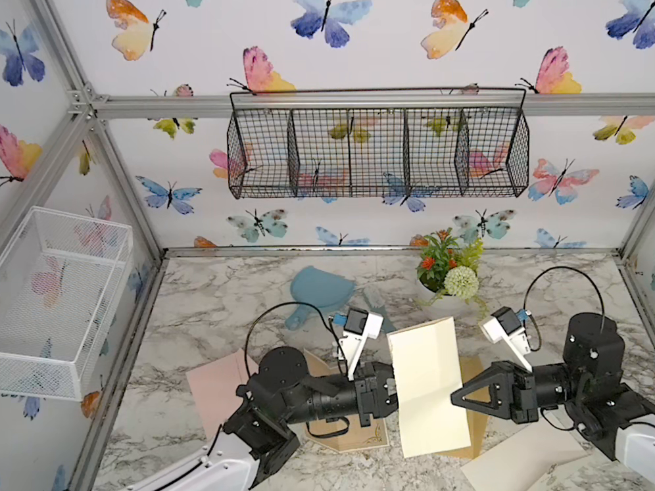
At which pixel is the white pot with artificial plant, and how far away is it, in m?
(448, 273), 0.980 m
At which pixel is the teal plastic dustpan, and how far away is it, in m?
(314, 288), 1.166 m
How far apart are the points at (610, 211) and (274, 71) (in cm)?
82.5
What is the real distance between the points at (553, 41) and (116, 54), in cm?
78.8
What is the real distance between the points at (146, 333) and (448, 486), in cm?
71.2
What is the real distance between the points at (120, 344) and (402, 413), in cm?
76.3
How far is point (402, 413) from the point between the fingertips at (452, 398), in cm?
7.4
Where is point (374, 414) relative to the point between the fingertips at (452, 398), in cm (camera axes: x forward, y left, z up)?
-3.1, 10.7, -1.4
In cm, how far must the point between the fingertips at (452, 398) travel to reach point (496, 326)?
11.6
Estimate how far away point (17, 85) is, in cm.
80.6
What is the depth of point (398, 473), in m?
0.889
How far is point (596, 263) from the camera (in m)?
1.218
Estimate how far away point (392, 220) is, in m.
1.208
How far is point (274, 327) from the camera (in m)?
1.097
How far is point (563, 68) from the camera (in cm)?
92.5
